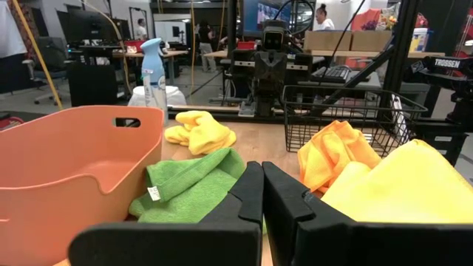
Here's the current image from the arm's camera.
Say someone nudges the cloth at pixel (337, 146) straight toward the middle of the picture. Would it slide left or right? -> left
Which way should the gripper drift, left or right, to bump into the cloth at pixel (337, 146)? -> right
